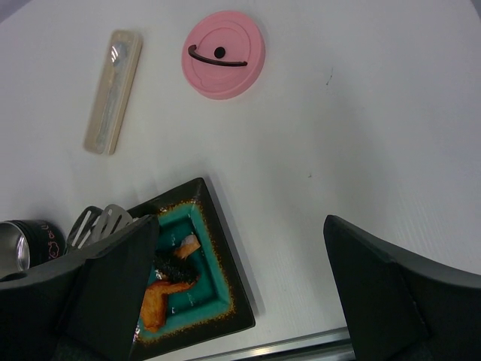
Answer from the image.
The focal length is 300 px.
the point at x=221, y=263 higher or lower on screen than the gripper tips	lower
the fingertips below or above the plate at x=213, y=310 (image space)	above
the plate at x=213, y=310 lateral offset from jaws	left by 3.9 cm
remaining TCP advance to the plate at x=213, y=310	4.1 cm
